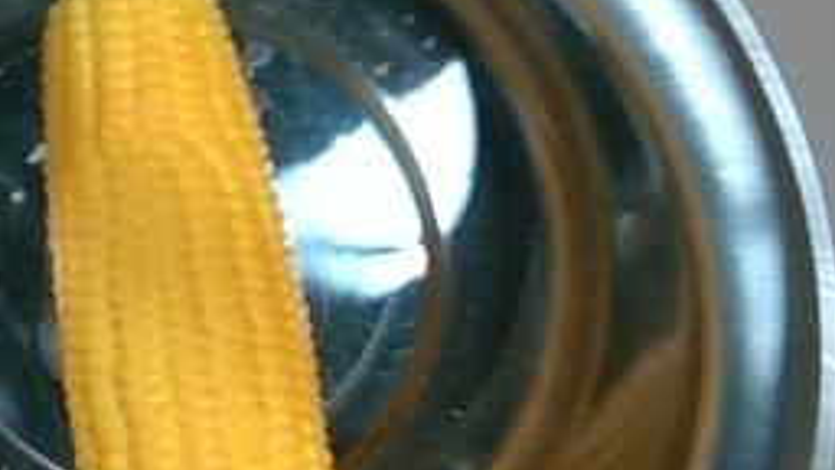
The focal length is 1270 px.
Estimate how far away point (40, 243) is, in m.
0.309
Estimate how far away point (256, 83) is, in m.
0.307
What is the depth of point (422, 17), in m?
0.295
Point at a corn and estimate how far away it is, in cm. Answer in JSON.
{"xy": [187, 354], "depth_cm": 22.7}
